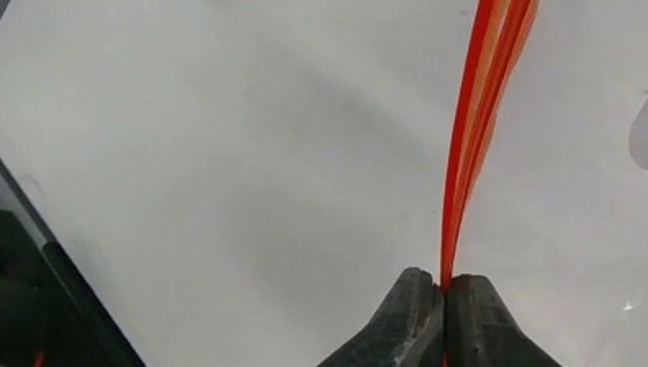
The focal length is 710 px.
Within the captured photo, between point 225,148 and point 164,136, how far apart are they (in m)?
0.061

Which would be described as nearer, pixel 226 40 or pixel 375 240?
pixel 375 240

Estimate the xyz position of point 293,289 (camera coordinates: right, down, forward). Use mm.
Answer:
(-16, 62, 424)

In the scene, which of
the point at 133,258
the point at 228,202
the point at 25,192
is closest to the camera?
the point at 228,202

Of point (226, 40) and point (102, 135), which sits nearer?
point (226, 40)

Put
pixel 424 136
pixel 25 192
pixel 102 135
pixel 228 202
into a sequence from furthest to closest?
pixel 25 192, pixel 102 135, pixel 228 202, pixel 424 136

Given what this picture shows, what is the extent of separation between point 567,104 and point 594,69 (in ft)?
0.069

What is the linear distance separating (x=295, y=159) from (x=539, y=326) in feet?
0.603

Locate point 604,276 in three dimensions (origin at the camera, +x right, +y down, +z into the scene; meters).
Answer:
(0.129, 0.043, 0.307)

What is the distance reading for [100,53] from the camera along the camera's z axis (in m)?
0.579

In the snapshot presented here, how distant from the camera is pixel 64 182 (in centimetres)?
58.3

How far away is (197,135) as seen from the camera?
1.630ft

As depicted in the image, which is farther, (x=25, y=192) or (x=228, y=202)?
(x=25, y=192)

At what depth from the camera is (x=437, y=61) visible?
0.383m

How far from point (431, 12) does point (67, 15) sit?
346mm

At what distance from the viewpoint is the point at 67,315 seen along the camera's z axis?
1.780ft

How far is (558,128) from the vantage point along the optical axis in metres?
0.332

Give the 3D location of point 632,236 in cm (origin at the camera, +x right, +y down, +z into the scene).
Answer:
(14.0, 2.4, 30.1)

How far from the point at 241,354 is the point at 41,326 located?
18.1 centimetres

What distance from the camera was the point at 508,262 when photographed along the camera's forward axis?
0.339 meters

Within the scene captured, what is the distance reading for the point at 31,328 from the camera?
0.539 metres

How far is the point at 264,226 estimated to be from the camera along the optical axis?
44.6 centimetres

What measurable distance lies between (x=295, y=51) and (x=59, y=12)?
0.267 metres
